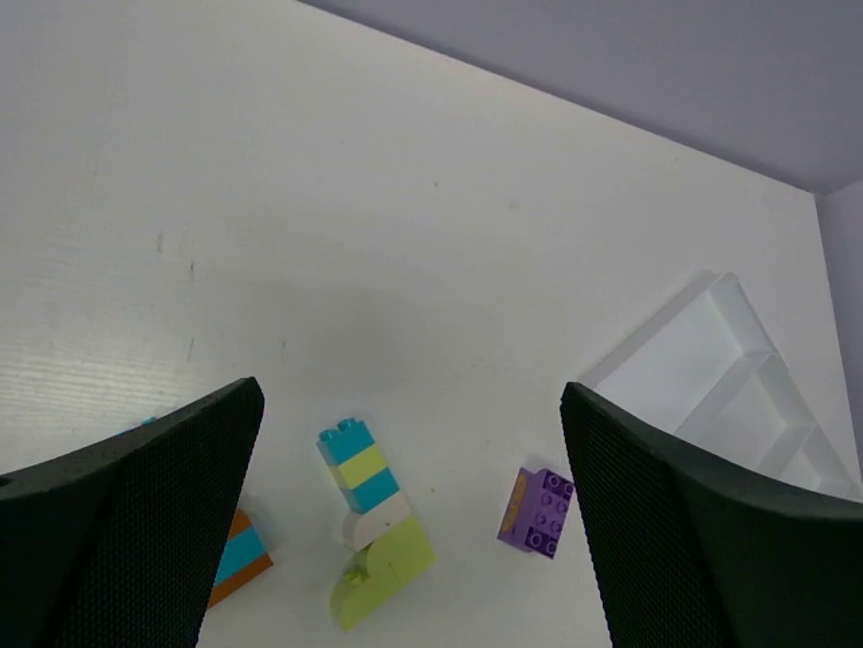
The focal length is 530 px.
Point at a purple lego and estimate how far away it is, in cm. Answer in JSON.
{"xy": [537, 506], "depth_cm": 41.9}
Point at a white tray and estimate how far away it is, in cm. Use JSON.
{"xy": [703, 374], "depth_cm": 57.7}
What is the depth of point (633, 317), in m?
0.555
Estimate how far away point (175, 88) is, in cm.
40.8
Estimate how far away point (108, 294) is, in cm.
35.8
